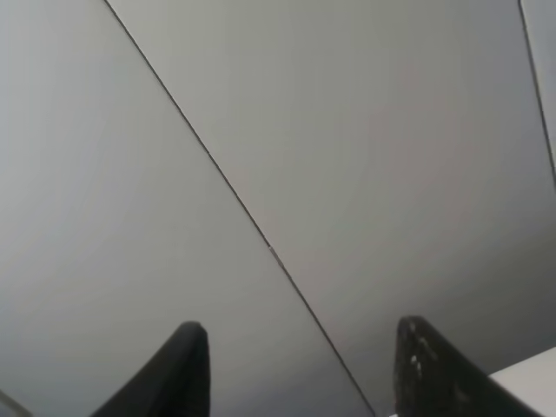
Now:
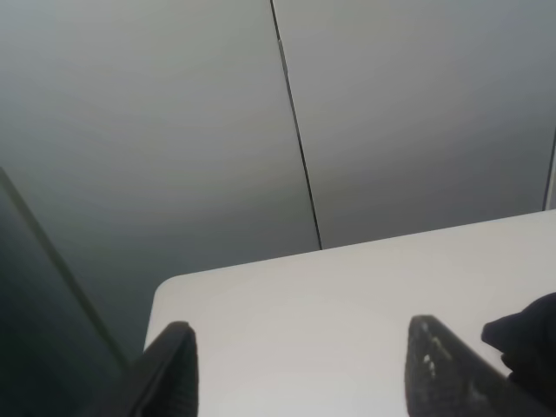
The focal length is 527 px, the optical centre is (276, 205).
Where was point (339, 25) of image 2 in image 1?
[326, 222]
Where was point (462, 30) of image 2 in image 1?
[445, 189]
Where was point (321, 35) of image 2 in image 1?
[312, 234]
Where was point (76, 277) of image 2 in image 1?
out of view
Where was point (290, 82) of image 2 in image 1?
[297, 276]
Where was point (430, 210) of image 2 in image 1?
[475, 339]
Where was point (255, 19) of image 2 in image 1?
[247, 242]
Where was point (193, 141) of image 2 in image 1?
[223, 348]
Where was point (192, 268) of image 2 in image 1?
out of view
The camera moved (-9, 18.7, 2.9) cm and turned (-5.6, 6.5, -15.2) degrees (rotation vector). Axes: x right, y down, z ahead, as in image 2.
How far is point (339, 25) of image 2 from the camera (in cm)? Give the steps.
Match in image 1: (326, 222)
Lens distortion: small
Corrected for the turn = (326, 222) rotated by (5.6, -6.5, 15.2) degrees = (267, 176)
Parallax in y = 176 − 25 = 151 px
Pixels from centre = 176 − 205 = -29 px
Depth = (focal length × move down − pixels from centre × move ahead) ÷ parallax = (527 × 18.7 − (-29) × 2.9) ÷ 151 = (9854.9 − (-84.1)) ÷ 151 = 9939 ÷ 151 = 65.8 cm
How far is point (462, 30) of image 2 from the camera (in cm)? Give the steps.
Match in image 1: (445, 189)
Lens distortion: small
Corrected for the turn = (445, 189) rotated by (5.6, -6.5, 15.2) degrees = (387, 175)
Parallax in y = 175 − 30 = 145 px
Pixels from centre = 175 − 205 = -30 px
Depth = (focal length × move down − pixels from centre × move ahead) ÷ parallax = (527 × 18.7 − (-30) × 2.9) ÷ 145 = (9854.9 − (-87)) ÷ 145 = 9941.9 ÷ 145 = 68.6 cm
